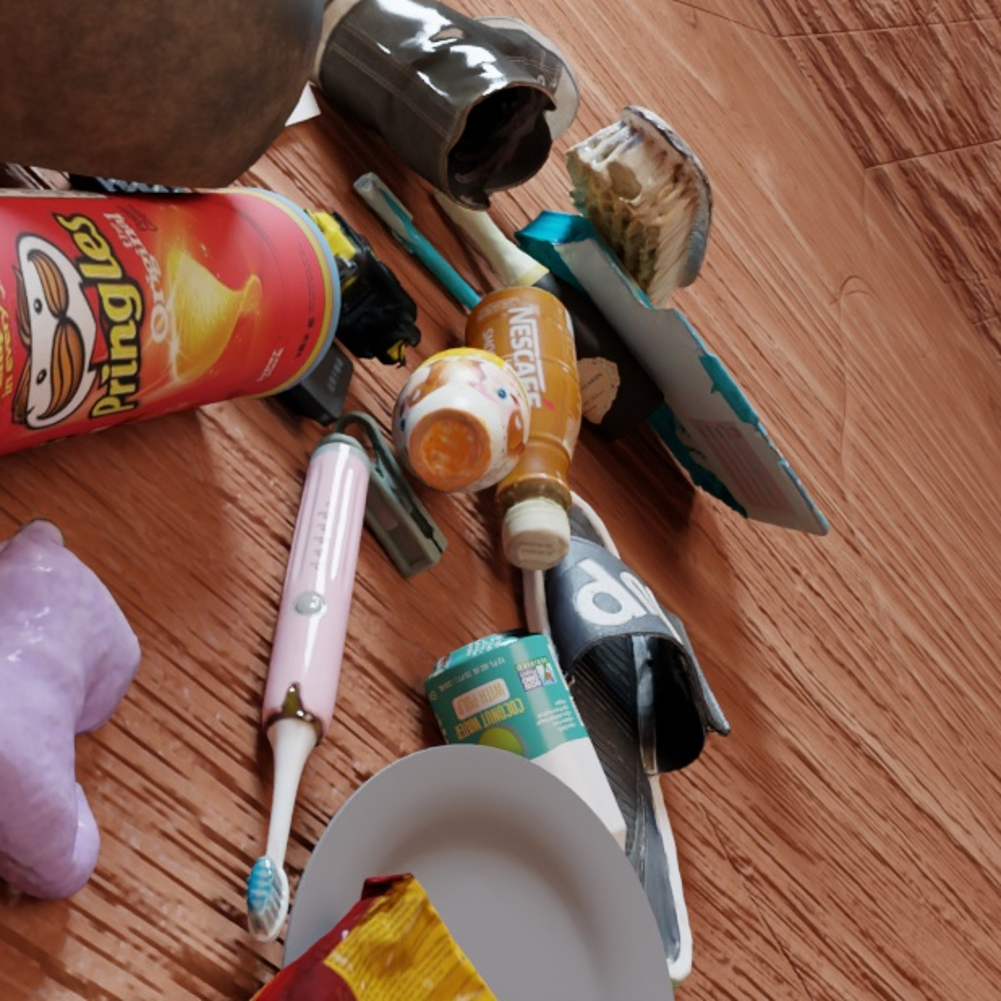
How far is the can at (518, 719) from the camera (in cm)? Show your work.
Edges: (536, 633), (623, 847)
True size ≈ 9.3 cm
Size in the image = sqrt((623 - 536)^2 + (847 - 633)^2) = 231 px
Focal length ≈ 1490 px
Distance = focal length * true size / size in the image = 1490 * 9.3 / 231 = 60.0 cm
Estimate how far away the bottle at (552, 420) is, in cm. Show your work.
Edges: (506, 288), (556, 566)
True size ≈ 14.5 cm
Size in the image = sqrt((556 - 506)^2 + (566 - 288)^2) = 282 px
Distance = focal length * true size / size in the image = 1490 * 14.5 / 282 = 76.6 cm
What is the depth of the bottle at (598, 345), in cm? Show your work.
Edges: (440, 192), (609, 437)
True size ≈ 17.9 cm
Size in the image = sqrt((609 - 440)^2 + (437 - 192)^2) = 298 px
Distance = focal length * true size / size in the image = 1490 * 17.9 / 298 = 89.5 cm
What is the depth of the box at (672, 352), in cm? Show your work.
Edges: (552, 210), (782, 527)
True size ≈ 24.2 cm
Size in the image = sqrt((782 - 552)^2 + (527 - 210)^2) = 392 px
Distance = focal length * true size / size in the image = 1490 * 24.2 / 392 = 92.0 cm
